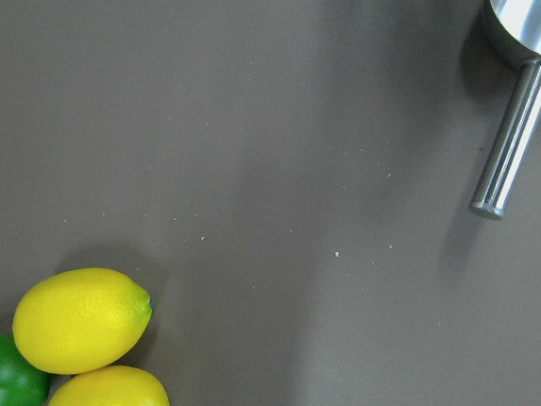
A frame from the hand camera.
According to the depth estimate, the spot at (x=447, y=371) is 30 centimeters from the camera.
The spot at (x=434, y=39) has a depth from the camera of 30 centimeters.
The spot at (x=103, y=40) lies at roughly 34 centimeters from the camera.
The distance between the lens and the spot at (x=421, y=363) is 30 centimeters.
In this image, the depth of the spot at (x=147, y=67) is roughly 33 centimeters.
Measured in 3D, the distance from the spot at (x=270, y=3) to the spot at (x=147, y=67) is 10 centimeters.
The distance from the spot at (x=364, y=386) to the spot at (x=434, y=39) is 25 centimeters.
